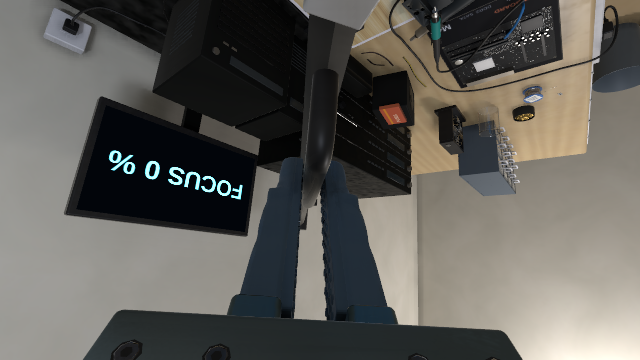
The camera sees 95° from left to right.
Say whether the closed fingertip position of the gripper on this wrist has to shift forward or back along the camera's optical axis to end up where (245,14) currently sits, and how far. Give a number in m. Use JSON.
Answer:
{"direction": "forward", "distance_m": 0.497}

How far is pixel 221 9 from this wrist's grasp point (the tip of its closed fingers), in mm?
601

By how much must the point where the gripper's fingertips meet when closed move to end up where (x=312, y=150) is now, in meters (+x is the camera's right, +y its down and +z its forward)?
(0.002, -0.006, -0.063)

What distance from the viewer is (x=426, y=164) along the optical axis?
5.834 ft

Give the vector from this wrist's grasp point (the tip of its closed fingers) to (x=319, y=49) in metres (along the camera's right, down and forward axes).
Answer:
(0.004, -0.041, -0.065)

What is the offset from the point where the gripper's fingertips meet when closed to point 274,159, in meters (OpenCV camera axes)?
(-0.144, -0.063, 0.793)

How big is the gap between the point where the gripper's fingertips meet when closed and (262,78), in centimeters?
57.5

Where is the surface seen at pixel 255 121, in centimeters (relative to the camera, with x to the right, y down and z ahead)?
(-18.3, -16.6, 83.5)

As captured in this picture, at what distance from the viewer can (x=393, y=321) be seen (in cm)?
7.3

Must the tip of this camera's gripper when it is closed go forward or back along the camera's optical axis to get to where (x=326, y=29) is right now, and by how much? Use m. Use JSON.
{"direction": "back", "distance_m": 0.076}

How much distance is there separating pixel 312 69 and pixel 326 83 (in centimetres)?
1.5

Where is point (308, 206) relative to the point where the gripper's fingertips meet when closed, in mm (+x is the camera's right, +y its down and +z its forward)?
(-3, 21, 23)

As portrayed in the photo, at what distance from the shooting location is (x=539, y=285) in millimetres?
1910

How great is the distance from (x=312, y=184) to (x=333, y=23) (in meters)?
0.067

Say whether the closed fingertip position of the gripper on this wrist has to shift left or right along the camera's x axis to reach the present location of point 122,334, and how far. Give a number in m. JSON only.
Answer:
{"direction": "left", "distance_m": 0.031}

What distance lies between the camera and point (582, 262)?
1.806 m

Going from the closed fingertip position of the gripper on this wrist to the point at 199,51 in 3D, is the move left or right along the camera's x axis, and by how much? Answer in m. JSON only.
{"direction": "left", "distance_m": 0.232}

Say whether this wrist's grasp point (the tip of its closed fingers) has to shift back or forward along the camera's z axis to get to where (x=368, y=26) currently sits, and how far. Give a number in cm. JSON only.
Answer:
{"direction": "forward", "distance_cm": 57.2}

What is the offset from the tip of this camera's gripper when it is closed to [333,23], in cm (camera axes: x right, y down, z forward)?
(0.9, -4.2, -8.1)
